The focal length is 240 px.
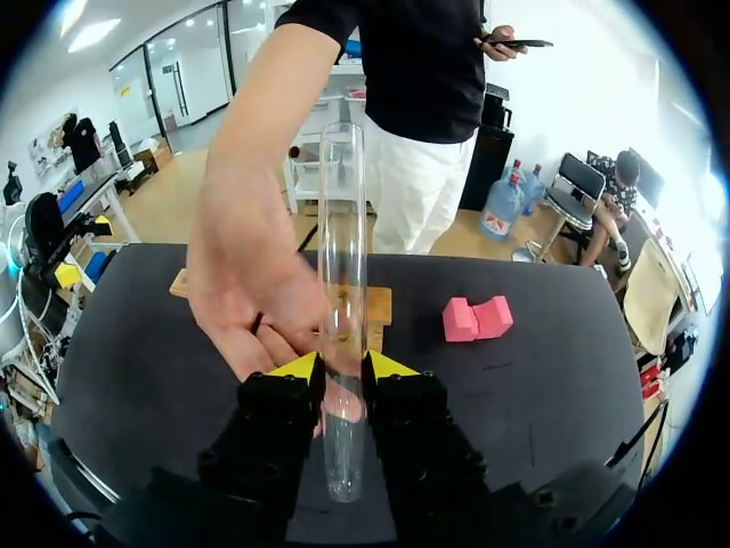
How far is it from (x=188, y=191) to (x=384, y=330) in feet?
8.619

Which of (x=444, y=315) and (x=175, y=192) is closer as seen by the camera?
(x=444, y=315)

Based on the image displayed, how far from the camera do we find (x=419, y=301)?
0.311 metres

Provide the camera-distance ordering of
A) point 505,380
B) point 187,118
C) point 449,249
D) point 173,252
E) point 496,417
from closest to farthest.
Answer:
point 496,417, point 505,380, point 173,252, point 449,249, point 187,118

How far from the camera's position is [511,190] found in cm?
124.3

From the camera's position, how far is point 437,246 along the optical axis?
145.9 cm

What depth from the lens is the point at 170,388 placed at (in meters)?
0.213

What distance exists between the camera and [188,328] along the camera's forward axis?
0.900ft

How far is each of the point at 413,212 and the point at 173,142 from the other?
4.423 metres

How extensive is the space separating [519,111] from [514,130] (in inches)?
7.27

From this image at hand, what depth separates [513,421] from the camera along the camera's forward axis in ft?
0.625

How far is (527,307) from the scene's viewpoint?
0.297m

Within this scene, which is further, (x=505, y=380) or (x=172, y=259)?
(x=172, y=259)

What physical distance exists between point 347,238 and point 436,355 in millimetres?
219

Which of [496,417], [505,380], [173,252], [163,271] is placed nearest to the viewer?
[496,417]

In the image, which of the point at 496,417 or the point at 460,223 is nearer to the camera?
the point at 496,417

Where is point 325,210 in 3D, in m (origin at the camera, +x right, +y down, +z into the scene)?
(-0.011, -0.025, 0.108)

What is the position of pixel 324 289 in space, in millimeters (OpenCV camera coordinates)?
(-11, 10, 105)

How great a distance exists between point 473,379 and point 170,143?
185.37 inches

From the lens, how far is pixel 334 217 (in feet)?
0.349

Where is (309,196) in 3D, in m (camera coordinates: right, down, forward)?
(-0.274, -0.467, 1.578)

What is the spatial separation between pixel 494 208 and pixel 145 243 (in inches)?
69.45

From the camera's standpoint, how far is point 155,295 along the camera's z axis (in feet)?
1.002
